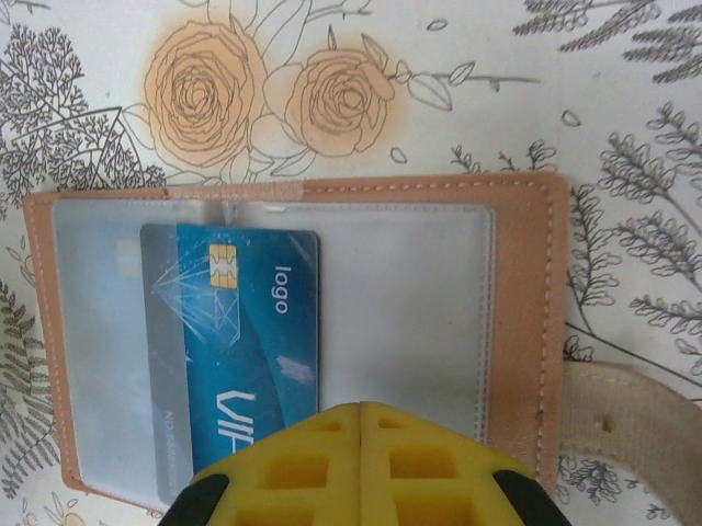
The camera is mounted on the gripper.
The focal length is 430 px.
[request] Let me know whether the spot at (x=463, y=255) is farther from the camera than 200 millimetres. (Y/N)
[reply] N
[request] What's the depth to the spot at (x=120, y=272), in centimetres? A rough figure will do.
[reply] Estimated at 13 centimetres.
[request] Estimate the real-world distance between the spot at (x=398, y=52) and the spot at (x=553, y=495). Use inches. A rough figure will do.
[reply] Around 4 inches.
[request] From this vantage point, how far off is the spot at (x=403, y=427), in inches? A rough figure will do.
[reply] That's 3 inches.
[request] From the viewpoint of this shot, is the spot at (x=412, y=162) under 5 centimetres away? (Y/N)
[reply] N
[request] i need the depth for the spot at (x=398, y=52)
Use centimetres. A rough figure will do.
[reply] Roughly 10 centimetres from the viewpoint.
